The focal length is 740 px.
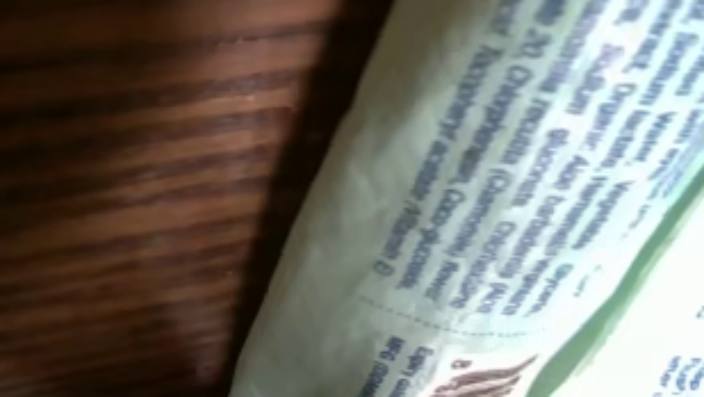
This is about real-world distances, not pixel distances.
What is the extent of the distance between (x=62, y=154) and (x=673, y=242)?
0.063 meters

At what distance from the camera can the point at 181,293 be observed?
0.076 m

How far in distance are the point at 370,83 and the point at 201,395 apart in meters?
0.042

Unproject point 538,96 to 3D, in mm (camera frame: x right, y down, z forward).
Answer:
(15, -8, 64)

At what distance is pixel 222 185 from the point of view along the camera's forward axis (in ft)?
0.235

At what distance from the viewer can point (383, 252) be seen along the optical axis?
7.2cm

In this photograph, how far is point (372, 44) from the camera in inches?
2.79

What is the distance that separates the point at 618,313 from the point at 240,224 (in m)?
0.043

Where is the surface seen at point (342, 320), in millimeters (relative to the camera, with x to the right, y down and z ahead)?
(-1, 13, 76)

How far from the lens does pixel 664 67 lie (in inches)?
2.56

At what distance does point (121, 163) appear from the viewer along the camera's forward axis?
0.217ft

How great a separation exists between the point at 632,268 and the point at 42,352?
0.062 m

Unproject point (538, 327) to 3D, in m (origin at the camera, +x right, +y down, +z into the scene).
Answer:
(0.019, 0.014, 0.079)

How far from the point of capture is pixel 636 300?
85 mm

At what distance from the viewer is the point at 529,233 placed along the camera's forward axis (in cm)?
7.1

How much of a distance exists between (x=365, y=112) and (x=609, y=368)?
1.78 inches

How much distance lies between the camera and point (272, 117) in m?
0.070

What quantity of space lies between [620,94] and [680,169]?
0.013 m
